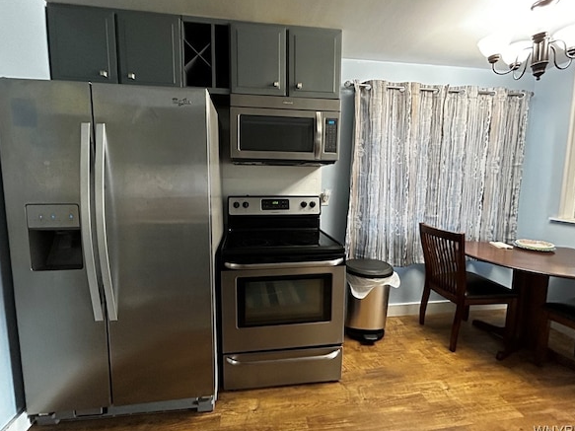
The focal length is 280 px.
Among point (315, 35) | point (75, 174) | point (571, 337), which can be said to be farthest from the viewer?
point (571, 337)

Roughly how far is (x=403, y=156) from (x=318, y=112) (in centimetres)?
102

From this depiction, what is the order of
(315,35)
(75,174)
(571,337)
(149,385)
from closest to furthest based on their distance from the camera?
(75,174), (149,385), (315,35), (571,337)

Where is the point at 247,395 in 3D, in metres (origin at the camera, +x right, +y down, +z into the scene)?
(-0.25, 1.10, 1.71)

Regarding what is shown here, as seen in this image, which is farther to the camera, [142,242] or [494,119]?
[494,119]

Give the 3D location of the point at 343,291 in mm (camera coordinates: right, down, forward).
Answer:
(346, 468, 1736)

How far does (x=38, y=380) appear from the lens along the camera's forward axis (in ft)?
4.55

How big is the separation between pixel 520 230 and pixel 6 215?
4.00 m

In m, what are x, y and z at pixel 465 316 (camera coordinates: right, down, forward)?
(1.66, 0.94, 2.66)

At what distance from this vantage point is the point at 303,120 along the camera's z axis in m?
1.87

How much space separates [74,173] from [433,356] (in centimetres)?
259

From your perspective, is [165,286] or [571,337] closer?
[165,286]

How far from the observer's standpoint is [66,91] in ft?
3.97

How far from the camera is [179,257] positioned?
1.40m

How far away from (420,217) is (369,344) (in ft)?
3.95

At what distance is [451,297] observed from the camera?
7.15 feet

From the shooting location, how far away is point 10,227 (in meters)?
1.26

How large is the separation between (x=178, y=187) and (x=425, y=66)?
95.9 inches

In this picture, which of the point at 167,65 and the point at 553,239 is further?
the point at 553,239

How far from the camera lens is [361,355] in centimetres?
215

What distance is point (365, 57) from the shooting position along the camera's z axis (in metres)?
2.35

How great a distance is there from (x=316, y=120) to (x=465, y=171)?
162 cm

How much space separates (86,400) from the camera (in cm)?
144
